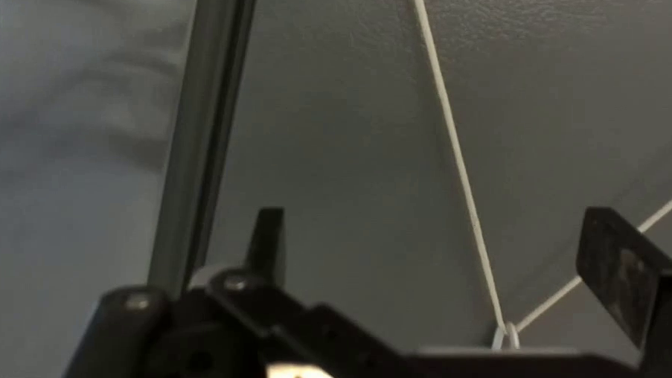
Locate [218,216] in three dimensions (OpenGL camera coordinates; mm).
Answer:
(-45, -11, -208)

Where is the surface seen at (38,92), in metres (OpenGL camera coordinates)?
(-0.101, 0.033, -0.183)

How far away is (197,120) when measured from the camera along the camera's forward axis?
19.8cm

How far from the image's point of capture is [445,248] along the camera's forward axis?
0.23 metres

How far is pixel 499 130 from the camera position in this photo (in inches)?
8.43

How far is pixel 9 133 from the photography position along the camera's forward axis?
18.5 centimetres

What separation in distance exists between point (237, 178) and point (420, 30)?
0.287ft

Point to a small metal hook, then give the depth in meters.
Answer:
(506, 337), 0.238 meters

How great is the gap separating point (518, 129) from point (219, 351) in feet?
0.49

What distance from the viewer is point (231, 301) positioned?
0.358 ft

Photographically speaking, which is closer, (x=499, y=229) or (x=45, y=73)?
(x=45, y=73)

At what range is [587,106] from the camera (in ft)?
0.71

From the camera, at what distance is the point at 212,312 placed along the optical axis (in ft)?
0.37

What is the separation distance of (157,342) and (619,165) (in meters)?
0.20

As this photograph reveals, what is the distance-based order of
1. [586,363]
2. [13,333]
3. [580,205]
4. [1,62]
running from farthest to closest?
[580,205] > [13,333] > [1,62] > [586,363]

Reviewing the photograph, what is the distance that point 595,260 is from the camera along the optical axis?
0.496ft

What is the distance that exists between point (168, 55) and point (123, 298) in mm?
105

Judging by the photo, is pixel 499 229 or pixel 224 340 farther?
pixel 499 229
